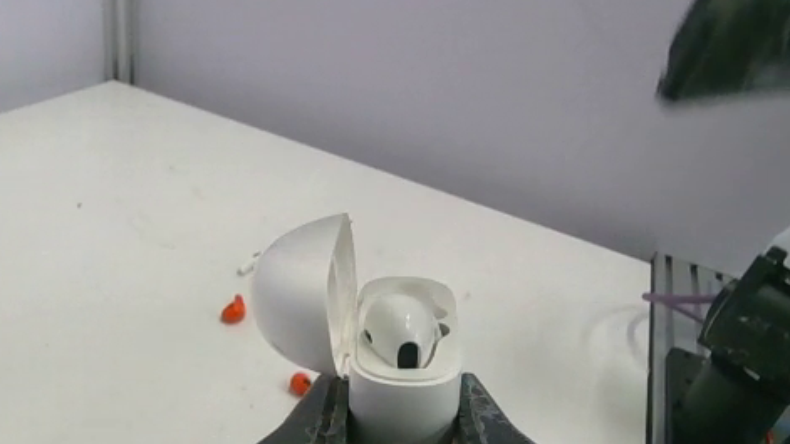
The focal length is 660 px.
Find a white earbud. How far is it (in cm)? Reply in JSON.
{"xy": [401, 329], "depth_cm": 12.1}
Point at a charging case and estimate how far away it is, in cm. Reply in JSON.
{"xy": [309, 310], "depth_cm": 11.5}
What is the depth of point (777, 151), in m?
0.68
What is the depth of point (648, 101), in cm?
69.4
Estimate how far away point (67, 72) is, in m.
0.79
